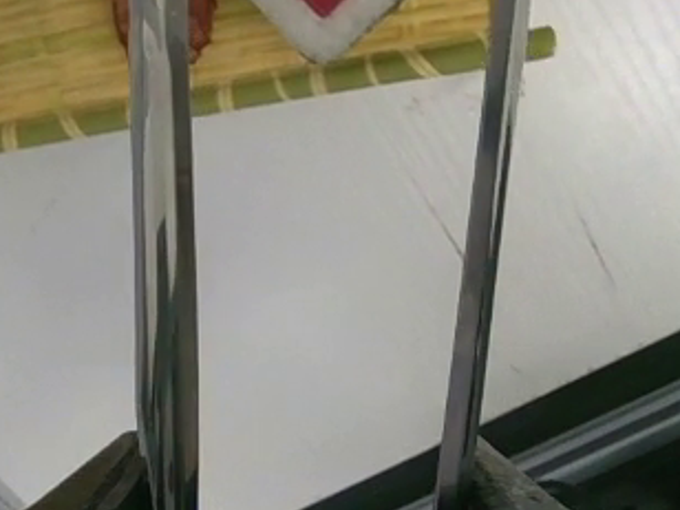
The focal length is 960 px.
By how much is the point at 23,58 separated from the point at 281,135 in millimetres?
84

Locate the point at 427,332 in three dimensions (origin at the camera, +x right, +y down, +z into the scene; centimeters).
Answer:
(3.2, 2.9, 35.1)

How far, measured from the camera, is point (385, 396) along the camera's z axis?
364 millimetres

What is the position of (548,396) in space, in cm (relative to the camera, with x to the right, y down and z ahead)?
(8.0, 5.5, 36.6)

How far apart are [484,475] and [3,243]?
257 millimetres

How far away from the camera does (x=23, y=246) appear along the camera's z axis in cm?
33.5

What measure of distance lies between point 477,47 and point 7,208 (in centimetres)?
16.7

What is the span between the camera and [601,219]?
33.2 centimetres

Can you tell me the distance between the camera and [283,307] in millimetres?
347

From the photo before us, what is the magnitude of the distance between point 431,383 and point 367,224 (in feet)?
0.231

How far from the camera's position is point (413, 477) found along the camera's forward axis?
0.384 m

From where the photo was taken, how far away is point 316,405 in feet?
1.203

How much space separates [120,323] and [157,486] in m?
0.230

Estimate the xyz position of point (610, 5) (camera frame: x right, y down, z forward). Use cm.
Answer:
(8.2, -7.5, 30.0)

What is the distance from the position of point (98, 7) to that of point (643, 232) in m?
0.194

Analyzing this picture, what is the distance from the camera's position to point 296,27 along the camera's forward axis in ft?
0.880

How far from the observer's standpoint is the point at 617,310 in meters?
0.347

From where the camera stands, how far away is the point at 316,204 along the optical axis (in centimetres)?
32.9
